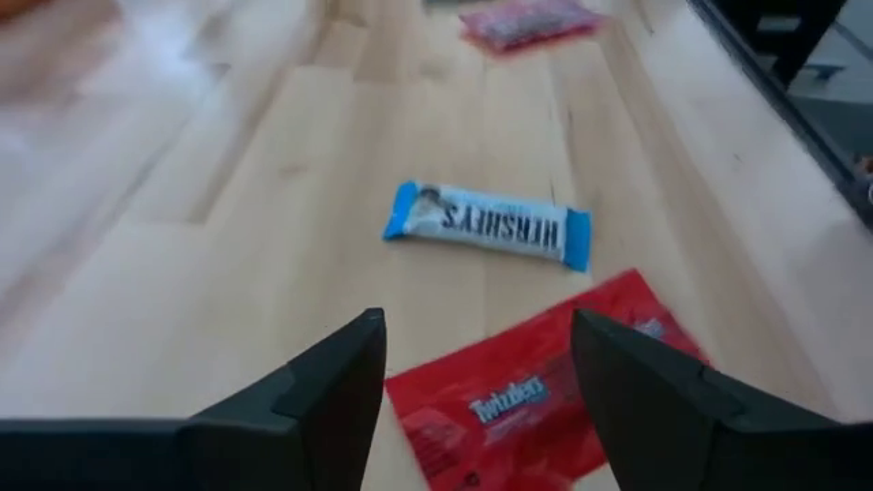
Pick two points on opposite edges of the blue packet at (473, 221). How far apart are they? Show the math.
True span ≈ 9.1 cm
Opposite edges: (393, 208), (589, 240)
Span in the image = √((589 − 393)² + (240 − 208)²) = 199 px
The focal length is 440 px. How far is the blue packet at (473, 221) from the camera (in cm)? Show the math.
Distance = focal length × true span ÷ span in the image = 440 × 9.1 ÷ 199 = 20.1 cm
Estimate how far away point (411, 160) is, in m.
0.24
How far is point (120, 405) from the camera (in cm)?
15.0
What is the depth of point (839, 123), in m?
1.78
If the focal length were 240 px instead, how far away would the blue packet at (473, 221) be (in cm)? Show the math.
Distance = focal length × true span ÷ span in the image = 240 × 9.1 ÷ 199 = 11.0 cm
